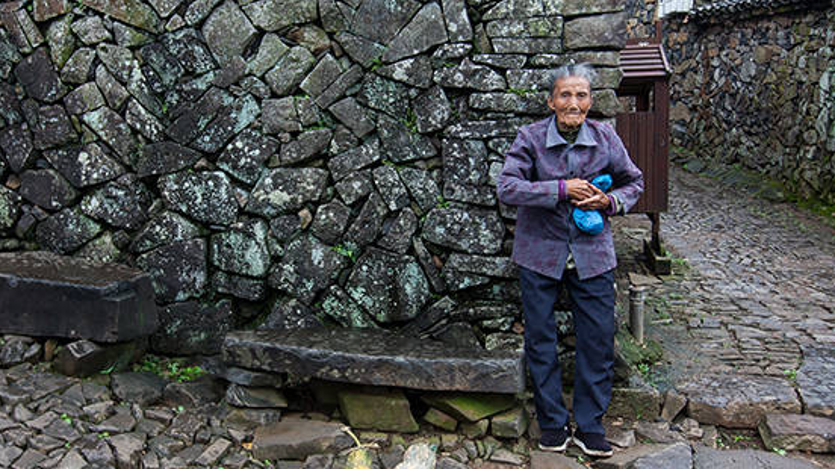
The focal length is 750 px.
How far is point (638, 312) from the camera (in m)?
4.879
